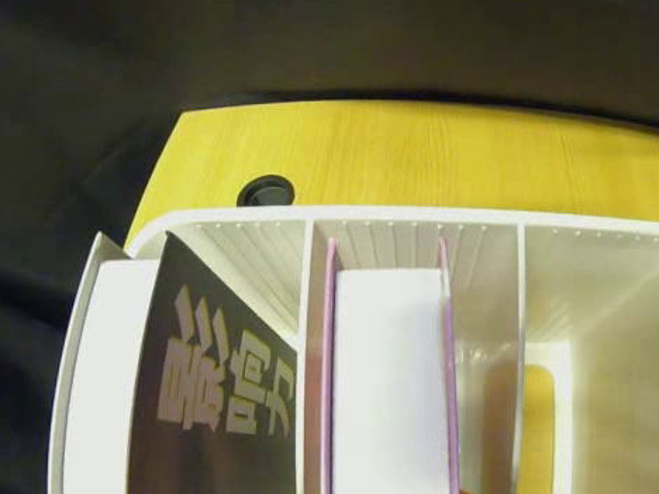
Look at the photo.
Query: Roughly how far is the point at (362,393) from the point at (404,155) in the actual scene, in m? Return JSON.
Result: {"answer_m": 0.324}
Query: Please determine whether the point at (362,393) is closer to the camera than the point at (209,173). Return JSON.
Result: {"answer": true}
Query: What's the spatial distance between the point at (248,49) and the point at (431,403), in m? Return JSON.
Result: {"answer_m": 0.366}
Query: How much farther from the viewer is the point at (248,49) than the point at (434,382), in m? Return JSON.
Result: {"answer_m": 0.246}
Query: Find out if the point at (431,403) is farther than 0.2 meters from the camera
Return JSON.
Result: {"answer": false}
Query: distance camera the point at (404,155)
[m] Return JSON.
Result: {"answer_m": 0.403}
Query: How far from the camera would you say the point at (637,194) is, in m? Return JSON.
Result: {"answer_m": 0.355}
